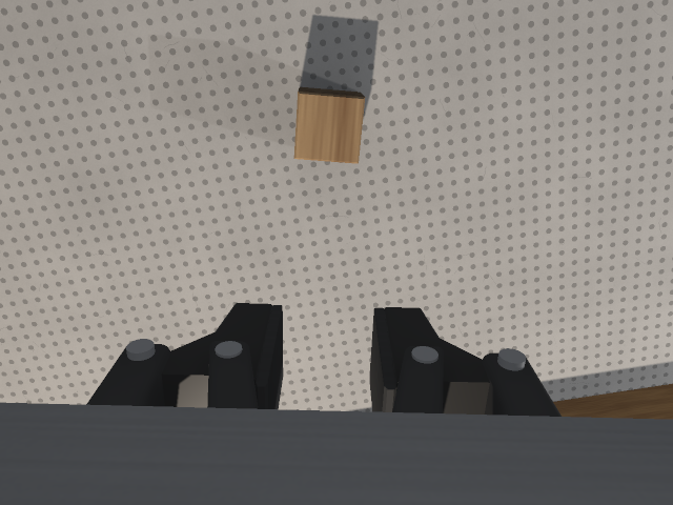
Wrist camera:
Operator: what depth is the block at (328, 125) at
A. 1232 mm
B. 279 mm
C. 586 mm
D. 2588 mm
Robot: B
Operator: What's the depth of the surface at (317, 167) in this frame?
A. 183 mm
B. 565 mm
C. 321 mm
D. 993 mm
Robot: C
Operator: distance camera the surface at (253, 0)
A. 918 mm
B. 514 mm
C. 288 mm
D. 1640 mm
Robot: C
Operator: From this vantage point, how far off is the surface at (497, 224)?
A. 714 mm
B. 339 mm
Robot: B
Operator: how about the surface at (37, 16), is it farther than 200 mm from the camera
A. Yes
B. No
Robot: A
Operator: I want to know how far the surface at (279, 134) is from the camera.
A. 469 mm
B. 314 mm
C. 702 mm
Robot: B
